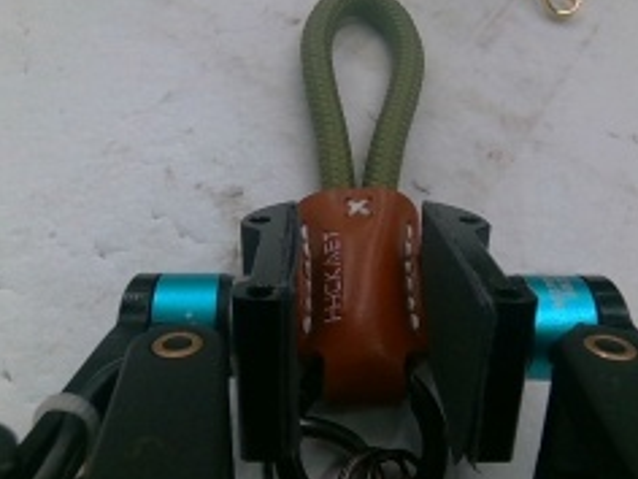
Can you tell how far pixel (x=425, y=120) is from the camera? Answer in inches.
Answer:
Approximately 5.4 in.
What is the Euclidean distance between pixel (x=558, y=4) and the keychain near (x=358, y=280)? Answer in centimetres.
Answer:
About 11.4 cm apart.
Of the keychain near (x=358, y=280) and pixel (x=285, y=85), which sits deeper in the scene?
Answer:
Pixel (x=285, y=85) is farther.
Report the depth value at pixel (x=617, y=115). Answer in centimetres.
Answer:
Pixel (x=617, y=115) sits about 14.1 cm away.
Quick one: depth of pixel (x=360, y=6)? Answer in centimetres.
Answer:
Looks like 14.9 cm.
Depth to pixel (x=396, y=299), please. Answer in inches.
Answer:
It's about 3.7 in away.
